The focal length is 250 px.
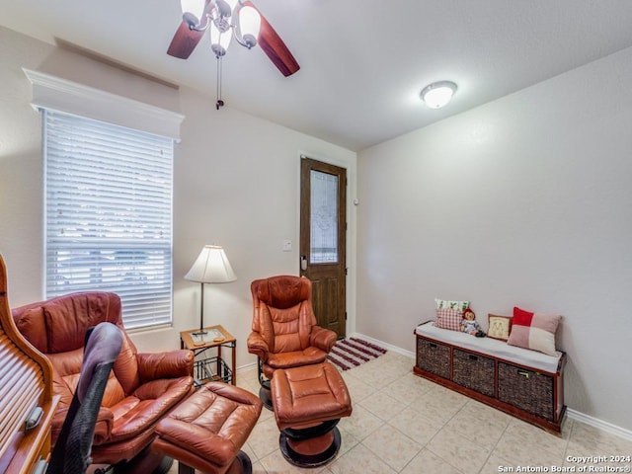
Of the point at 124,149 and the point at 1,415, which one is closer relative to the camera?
the point at 1,415

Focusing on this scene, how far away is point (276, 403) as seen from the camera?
1593 millimetres

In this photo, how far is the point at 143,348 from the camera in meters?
2.15

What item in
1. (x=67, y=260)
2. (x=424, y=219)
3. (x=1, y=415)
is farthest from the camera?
(x=424, y=219)

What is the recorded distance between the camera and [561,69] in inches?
81.6

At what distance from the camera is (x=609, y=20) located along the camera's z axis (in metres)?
1.63

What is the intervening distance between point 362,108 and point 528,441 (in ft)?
10.2

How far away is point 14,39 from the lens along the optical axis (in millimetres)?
1729

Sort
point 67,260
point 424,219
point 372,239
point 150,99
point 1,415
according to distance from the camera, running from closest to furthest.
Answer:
point 1,415 → point 67,260 → point 150,99 → point 424,219 → point 372,239

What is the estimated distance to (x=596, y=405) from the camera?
195 cm

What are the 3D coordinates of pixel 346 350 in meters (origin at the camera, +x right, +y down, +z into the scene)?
(0.40, 1.49, 3.32)

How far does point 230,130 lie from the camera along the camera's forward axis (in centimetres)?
269

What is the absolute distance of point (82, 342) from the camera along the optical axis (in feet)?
5.32

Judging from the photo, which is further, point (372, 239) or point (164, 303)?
point (372, 239)

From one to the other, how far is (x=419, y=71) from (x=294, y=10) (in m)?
1.13

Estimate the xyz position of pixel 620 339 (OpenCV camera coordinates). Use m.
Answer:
(2.27, 0.76, 1.88)

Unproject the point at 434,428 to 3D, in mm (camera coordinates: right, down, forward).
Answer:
(906, 1456, 1920)

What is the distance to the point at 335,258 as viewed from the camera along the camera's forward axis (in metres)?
3.67

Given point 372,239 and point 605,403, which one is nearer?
point 605,403

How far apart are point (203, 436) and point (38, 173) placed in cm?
207

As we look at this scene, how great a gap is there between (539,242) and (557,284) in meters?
0.38

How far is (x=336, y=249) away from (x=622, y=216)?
2709mm

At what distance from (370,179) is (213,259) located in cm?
248
